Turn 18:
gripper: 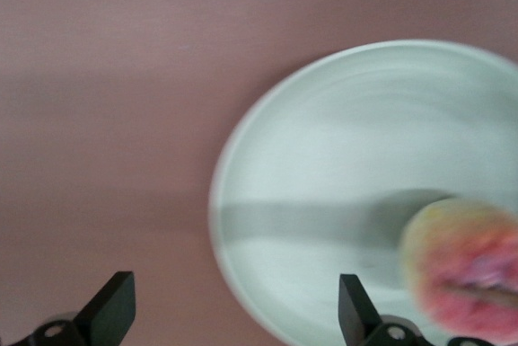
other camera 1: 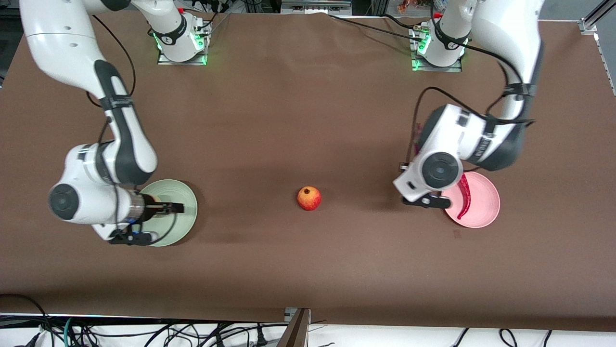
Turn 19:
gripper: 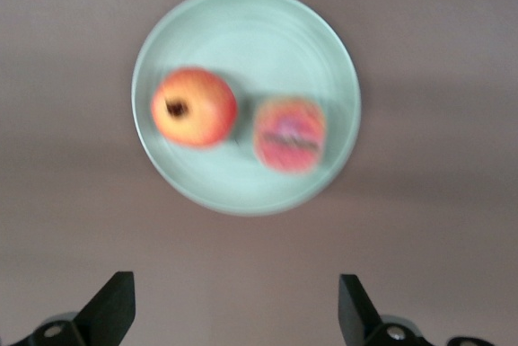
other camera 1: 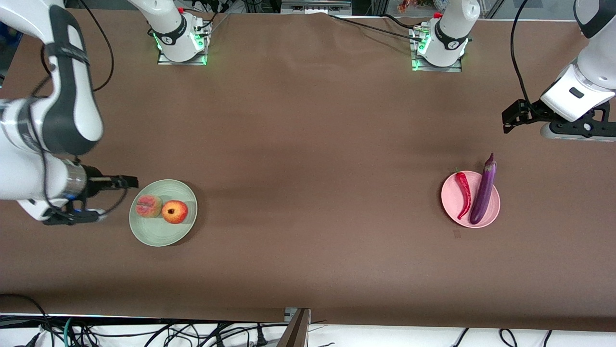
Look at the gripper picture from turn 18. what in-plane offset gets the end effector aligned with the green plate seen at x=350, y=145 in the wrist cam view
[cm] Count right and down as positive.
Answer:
6.8, -5.9
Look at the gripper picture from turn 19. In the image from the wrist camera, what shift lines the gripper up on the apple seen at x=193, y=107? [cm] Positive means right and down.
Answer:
-4.7, -8.4
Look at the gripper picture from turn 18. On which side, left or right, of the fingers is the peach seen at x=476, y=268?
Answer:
right
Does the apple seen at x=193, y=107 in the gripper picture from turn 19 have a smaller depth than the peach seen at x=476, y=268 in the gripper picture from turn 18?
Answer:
Nope
